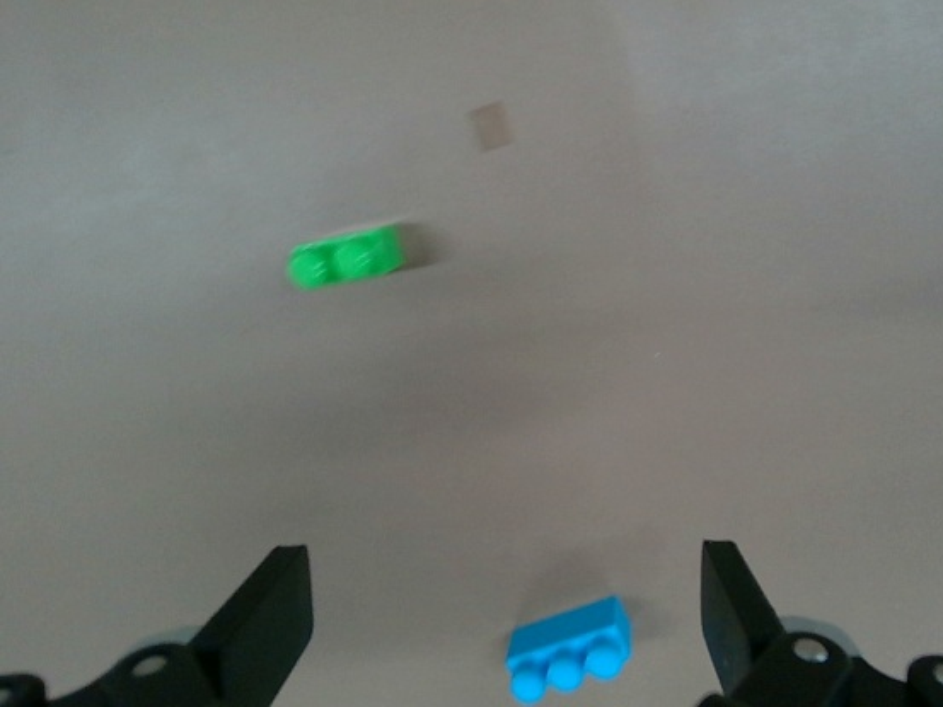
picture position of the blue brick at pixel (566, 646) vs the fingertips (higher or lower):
Lower.
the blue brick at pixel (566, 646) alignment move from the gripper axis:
Right 2 centimetres and down 23 centimetres.
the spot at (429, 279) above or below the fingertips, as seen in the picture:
Above.
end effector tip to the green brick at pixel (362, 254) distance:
32 centimetres.
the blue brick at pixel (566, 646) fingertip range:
40 centimetres.
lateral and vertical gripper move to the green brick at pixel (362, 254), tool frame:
Left 12 centimetres and up 7 centimetres.
